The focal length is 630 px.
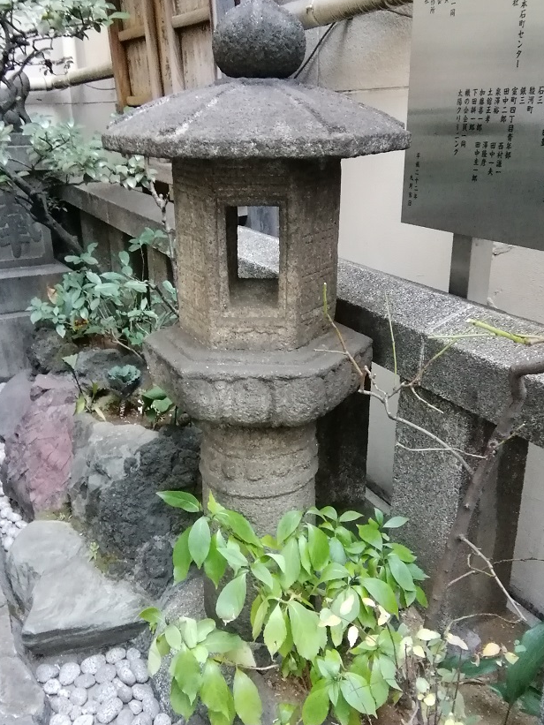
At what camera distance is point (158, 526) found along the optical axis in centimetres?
311

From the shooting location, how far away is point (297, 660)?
213 centimetres

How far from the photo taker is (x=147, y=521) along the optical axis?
123 inches

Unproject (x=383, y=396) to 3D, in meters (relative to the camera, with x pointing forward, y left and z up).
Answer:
(1.92, -0.34, -0.10)

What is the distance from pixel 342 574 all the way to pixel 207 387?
73 cm

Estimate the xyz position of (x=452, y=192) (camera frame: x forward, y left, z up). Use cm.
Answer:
(233, -66, 62)

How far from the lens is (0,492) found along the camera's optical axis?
4.42 meters

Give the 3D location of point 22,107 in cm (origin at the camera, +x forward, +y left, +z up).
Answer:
(576, 228, 232)

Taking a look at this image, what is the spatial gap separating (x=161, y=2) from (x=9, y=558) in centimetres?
391

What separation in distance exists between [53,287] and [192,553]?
14.9 ft

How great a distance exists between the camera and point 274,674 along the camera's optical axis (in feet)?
7.47

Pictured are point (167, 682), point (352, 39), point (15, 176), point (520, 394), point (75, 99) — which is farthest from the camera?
point (75, 99)

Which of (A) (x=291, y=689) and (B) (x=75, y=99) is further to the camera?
(B) (x=75, y=99)

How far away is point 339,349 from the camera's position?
7.19ft

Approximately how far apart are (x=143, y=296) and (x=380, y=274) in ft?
6.46

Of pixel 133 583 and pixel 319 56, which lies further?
pixel 319 56

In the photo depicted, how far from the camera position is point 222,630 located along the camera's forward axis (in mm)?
2249

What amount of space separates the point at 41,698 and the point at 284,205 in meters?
2.11

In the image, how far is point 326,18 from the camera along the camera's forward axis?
340cm

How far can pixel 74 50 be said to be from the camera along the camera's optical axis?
842 cm

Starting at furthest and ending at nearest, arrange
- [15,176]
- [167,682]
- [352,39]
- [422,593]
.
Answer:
[15,176] > [352,39] > [167,682] > [422,593]

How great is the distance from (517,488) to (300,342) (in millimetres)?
1024

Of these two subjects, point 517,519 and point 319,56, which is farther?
point 319,56
